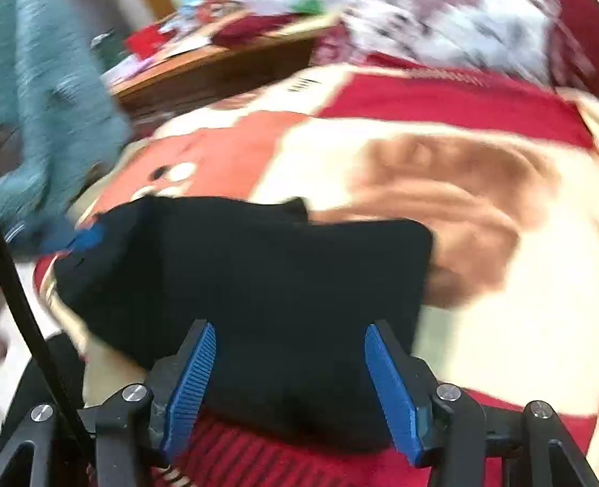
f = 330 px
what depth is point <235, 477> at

Point <235, 477> sits about 156 millimetres away.

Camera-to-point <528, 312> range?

Roughly 163 millimetres from the viewpoint.

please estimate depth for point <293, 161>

Approximately 308 millimetres.

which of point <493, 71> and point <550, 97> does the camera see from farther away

Probably point <493, 71>.

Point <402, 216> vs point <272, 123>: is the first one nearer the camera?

yes

